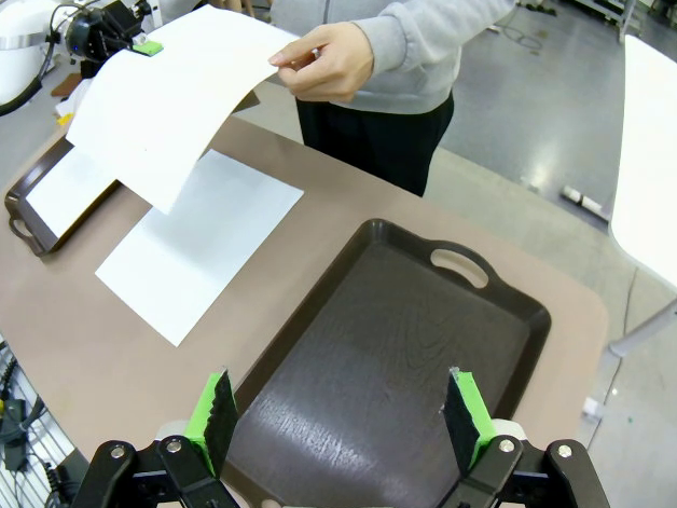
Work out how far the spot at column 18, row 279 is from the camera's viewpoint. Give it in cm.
It's roughly 53.9 cm from the lens.
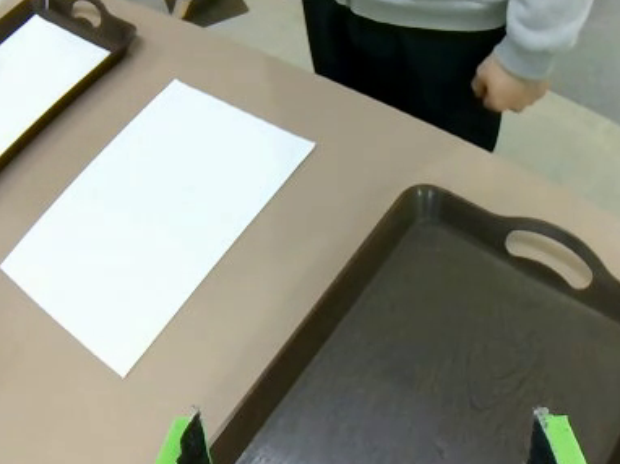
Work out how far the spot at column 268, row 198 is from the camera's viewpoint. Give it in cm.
It's roughly 57.3 cm from the lens.
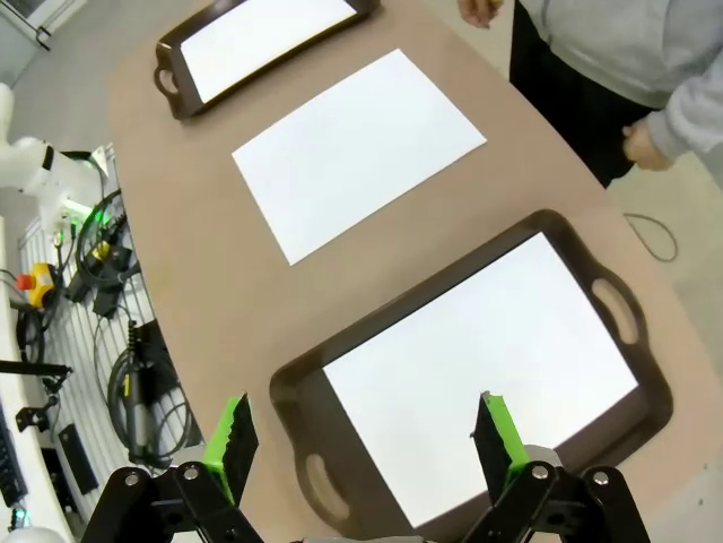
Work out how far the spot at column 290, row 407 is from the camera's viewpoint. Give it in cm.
It's roughly 45.0 cm from the lens.
